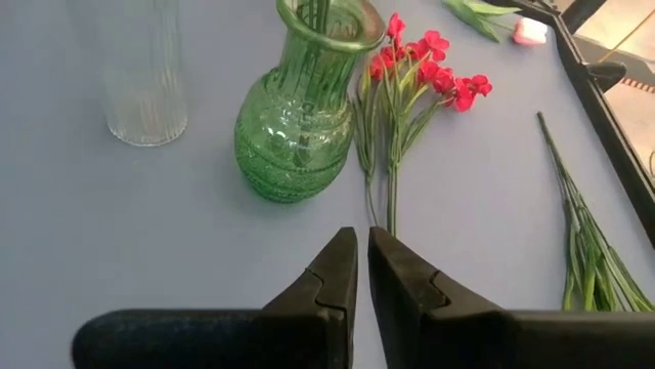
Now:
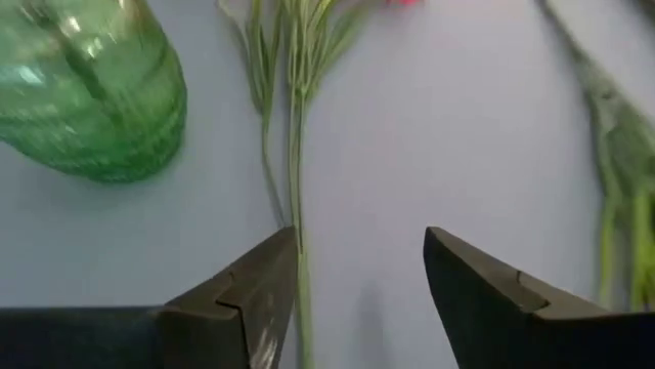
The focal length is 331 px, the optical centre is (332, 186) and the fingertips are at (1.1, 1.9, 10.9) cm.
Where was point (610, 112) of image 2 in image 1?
[579, 219]
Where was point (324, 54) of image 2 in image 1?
[408, 140]
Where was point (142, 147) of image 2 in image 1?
[302, 192]
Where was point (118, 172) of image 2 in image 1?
[278, 196]
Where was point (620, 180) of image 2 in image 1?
[580, 265]
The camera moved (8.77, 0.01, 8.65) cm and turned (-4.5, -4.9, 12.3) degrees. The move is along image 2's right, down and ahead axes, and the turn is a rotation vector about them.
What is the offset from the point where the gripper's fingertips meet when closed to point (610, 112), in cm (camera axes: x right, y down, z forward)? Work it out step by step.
Match in image 1: (579, 219)
Lens distortion: small
Corrected for the turn = (579, 219) rotated by (4.5, 4.9, -12.3) degrees = (625, 134)
Parallax in y = 134 - 112 = 22 px
Pixels from centre = 134 - 186 = -52 px
Depth = (focal length * move down - pixels from centre * move ahead) / parallax = (331 * 0.01 - (-52) * 8.65) / 22 = (3.31 - (-449.8)) / 22 = 453.11 / 22 = 20.6 cm
Right of the camera ≈ 17.5 cm
Down from the camera ≈ -4.7 cm
Offset = (right, down, depth) - fingertips = (17.5, -4.7, 20.6) - (1.1, 1.9, 10.9) = (16.4, -6.6, 9.7) cm
Between the fingers? no
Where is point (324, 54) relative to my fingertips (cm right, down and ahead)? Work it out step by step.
Match in image 1: (408, 140)
Lens distortion: small
Corrected for the turn = (408, 140) rotated by (4.5, 4.9, -12.3) degrees = (425, 93)
Parallax in x = 425 - 324 = 101 px
Pixels from centre = 425 - 332 = 93 px
Depth = (focal length * move right - pixels from centre * move ahead) / parallax = (331 * 8.77 - 93 * 8.65) / 101 = (2902.87 - 804.45) / 101 = 2098.42 / 101 = 20.8 cm
Right of the camera = (x - centre x) * depth / focal length = (324 - 332) * 20.8 / 331 = -0.5 cm
Down from the camera = (y - centre y) * depth / focal length = (54 - 186) * 20.8 / 331 = -8.3 cm
Offset = (right, down, depth) - fingertips = (-0.5, -8.3, 20.8) - (1.1, 1.9, 10.9) = (-1.6, -10.2, 9.9) cm
Between the fingers? no
